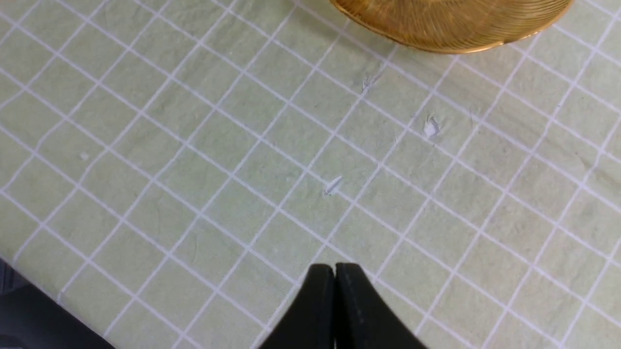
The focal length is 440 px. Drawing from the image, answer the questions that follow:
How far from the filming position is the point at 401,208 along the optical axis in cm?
35.9

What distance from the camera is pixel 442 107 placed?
378 mm

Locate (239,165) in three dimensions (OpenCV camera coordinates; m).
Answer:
(-0.067, -0.014, 0.367)

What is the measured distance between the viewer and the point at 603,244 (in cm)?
35.3

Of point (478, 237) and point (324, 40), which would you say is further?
point (324, 40)

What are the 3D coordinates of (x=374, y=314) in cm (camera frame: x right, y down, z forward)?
(1.1, 2.6, 8.7)

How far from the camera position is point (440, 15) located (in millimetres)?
396

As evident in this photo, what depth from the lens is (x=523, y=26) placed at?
37.1 centimetres

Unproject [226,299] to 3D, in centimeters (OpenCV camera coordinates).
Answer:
(-7.2, 9.1, 34.3)

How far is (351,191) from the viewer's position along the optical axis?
362 mm

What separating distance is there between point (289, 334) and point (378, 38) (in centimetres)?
35.1

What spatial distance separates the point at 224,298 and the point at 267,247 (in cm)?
5.0

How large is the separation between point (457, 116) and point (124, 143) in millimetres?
281

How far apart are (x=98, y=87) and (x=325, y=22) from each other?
0.205 m

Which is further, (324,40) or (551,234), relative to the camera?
(324,40)

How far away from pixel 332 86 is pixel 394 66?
5.7 centimetres

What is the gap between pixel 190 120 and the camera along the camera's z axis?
1.231 feet

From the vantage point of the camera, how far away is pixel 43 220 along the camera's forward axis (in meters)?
0.357

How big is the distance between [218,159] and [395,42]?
18.5 cm

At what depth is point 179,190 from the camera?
0.362m

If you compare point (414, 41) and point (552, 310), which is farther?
point (414, 41)
